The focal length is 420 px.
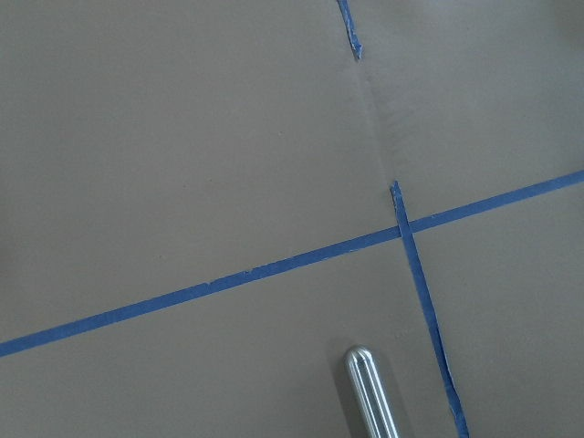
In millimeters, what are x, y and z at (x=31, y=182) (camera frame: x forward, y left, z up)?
(318, 196, 30)

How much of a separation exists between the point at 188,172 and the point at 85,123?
0.085m

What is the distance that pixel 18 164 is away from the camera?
0.318 m

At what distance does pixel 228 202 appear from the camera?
0.336m

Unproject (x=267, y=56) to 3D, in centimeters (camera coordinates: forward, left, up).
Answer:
(34.4, 2.0, 13.4)

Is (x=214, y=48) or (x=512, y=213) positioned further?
(x=512, y=213)

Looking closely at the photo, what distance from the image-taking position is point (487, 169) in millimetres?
365

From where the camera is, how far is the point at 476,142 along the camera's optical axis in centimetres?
36.4

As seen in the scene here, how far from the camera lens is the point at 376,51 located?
35.6 centimetres

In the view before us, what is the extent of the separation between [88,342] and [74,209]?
0.101 m

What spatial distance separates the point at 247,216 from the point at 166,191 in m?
0.066

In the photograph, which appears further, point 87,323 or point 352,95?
point 352,95

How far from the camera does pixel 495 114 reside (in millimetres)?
367

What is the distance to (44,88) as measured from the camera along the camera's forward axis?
1.057ft

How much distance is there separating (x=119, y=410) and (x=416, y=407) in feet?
0.769

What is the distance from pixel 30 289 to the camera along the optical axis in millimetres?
316

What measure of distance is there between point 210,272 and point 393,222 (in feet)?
0.508

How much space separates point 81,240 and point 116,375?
106 millimetres

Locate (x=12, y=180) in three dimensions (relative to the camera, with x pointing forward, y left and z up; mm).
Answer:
(317, 210, 31)

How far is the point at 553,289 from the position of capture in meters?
0.368

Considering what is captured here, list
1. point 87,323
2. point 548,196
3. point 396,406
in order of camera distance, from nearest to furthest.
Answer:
1. point 87,323
2. point 396,406
3. point 548,196

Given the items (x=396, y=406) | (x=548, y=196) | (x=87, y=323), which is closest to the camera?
(x=87, y=323)
